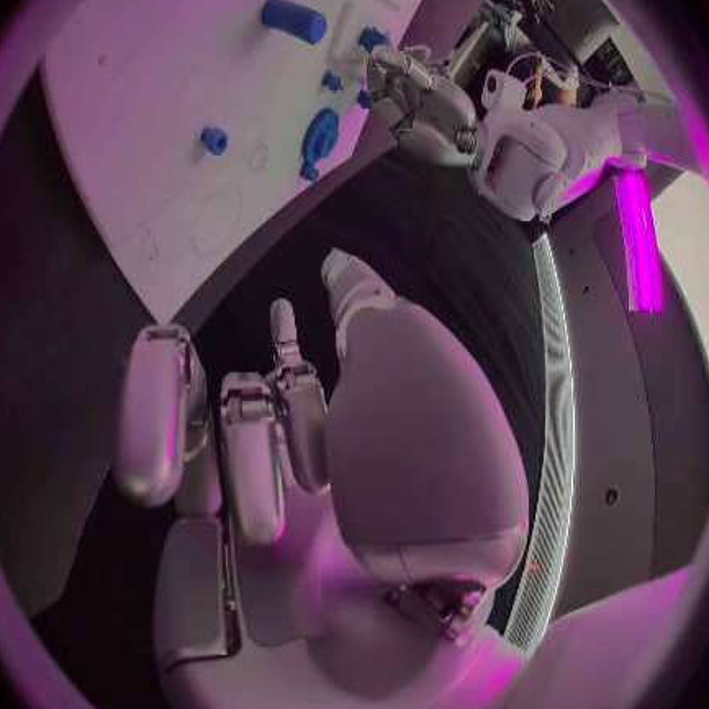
Could you estimate how far the surface at (174,192) is from the camera (cm)? Answer in JSON.
Answer:
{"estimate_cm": 10.3}
I'd like to know which is nearer the camera: the surface at (280,158) or the surface at (487,307). Answer in JSON.
Answer:
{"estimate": "surface at (280,158)"}
Camera-to-surface at (144,280) range (cm)? Answer in JSON.
Answer:
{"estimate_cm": 11.9}
Does the surface at (307,125) sit beyond the 10 cm mark from the camera? Answer in JSON.
Answer:
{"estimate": true}
